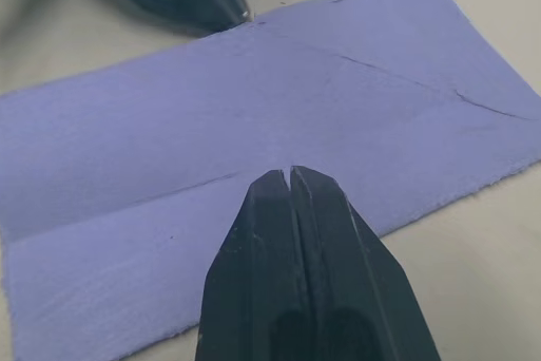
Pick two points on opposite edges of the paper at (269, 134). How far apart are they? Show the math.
True size ≈ 15.6 cm
Edge pixels: (4, 252), (484, 40)
Size in pixels = √((484 - 4)² + (252 - 40)²) = 525 px
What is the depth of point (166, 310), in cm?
8.8
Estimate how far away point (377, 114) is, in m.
0.12
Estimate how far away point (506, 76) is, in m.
0.13
